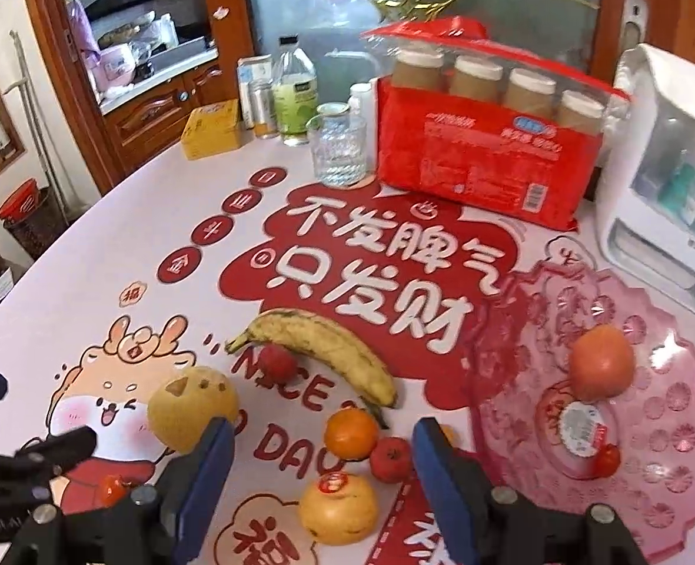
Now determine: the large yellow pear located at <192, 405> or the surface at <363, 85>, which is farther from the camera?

The surface at <363, 85>.

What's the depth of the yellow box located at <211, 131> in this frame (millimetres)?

573mm.

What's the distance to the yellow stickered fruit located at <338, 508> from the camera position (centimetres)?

18.3cm.

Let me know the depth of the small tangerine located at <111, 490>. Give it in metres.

0.204m.

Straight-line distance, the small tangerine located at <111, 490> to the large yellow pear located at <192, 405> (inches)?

4.4in.

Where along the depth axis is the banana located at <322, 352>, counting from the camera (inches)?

11.3in.

